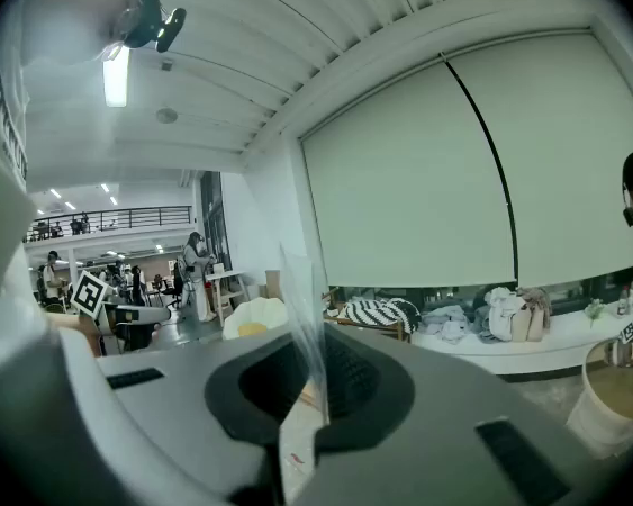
What's the camera depth reading for the spot at pixel (261, 298)?
Answer: about 2.32 metres
Depth reading at the spot at pixel (249, 195)?
Answer: about 2.60 metres
Roughly how far is the spot at pixel (466, 265) from the spot at pixel (261, 298) in the actual scene?
Answer: about 2.36 metres
Distance of the spot at pixel (191, 151) from the lens?
Answer: about 1.94 metres
Need depth of the spot at pixel (466, 265) from the camera.
Answer: about 1.04 metres
From the camera, how far is the spot at pixel (328, 104)?
Answer: about 1.42 metres
In this picture, how far from the camera is the spot at pixel (370, 304)?
Answer: about 1.32 metres
